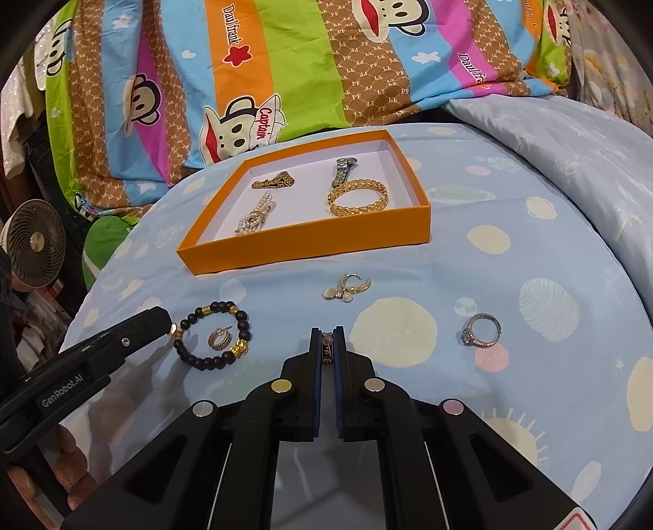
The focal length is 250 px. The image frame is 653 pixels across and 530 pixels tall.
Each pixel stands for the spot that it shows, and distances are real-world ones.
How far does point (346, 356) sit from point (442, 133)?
398 millimetres

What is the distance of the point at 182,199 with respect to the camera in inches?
15.10

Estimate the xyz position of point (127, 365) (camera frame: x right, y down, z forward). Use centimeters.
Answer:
(-17.8, 8.0, 16.0)

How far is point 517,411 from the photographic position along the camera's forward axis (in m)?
0.084

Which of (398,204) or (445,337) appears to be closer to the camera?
(445,337)

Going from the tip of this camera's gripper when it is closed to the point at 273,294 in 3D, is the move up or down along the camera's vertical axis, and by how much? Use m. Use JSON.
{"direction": "up", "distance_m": 0.022}

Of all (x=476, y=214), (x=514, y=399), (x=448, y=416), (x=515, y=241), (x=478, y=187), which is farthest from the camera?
(x=478, y=187)

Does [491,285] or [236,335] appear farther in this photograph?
[236,335]

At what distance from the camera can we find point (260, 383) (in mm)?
132

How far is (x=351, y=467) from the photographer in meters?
0.092

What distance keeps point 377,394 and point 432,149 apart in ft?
1.060

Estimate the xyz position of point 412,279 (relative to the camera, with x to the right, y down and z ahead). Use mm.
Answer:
(54, 3, 156)

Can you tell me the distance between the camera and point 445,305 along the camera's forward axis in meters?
0.137

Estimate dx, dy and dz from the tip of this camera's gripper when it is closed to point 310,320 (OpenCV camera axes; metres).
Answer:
(-0.012, -0.008, 0.025)

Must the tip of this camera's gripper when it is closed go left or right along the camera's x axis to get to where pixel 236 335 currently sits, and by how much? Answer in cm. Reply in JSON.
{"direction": "left", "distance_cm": 6.3}

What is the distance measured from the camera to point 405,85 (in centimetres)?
38.2

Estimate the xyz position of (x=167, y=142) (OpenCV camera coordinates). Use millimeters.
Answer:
(-455, -373, 535)

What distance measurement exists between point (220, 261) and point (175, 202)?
0.295m

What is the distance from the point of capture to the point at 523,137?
0.711 ft

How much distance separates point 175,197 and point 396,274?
446 millimetres

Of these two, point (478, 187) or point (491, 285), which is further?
point (478, 187)

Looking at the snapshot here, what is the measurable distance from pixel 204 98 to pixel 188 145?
13.9cm

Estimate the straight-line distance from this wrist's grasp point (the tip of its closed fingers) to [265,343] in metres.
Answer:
0.046

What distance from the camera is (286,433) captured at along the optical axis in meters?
0.065

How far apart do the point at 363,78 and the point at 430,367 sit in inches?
22.18

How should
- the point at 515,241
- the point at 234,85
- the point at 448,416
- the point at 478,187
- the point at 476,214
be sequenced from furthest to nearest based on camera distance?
1. the point at 234,85
2. the point at 478,187
3. the point at 476,214
4. the point at 515,241
5. the point at 448,416

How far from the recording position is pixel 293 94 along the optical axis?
1.437 ft
